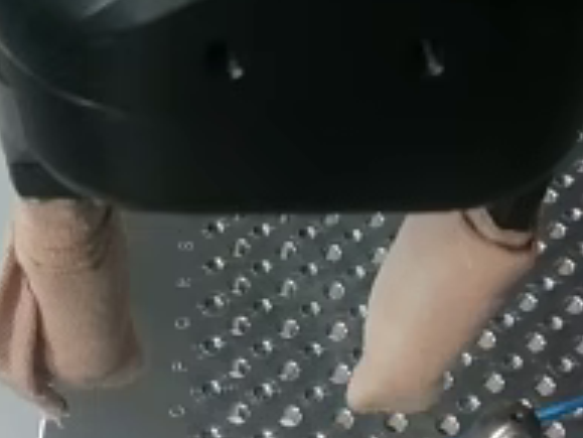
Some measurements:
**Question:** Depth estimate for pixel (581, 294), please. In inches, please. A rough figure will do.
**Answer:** 16 inches

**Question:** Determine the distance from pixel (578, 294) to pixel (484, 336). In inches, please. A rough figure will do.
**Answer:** 2 inches

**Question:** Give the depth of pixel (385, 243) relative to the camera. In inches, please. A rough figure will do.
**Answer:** 16 inches

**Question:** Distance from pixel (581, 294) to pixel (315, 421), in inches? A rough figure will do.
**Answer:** 5 inches

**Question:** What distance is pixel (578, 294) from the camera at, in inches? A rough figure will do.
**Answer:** 16 inches

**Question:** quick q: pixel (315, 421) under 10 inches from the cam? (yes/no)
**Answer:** no

